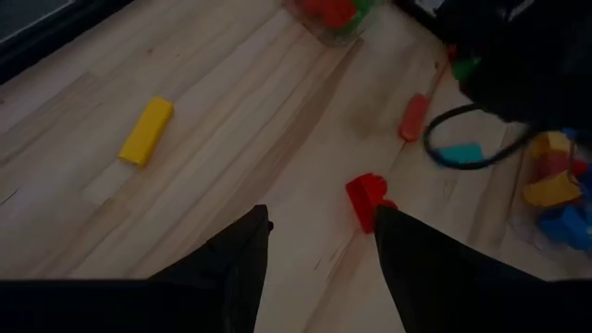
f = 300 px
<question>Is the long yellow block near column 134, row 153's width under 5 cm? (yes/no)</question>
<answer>Yes</answer>
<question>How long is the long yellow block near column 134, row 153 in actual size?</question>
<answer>Roughly 7.6 cm at its longest.</answer>
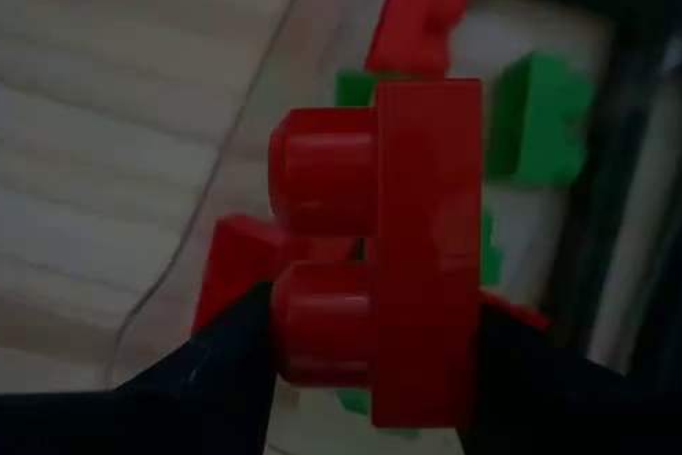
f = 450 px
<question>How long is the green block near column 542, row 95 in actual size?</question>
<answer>Roughly 6.7 cm at its longest.</answer>
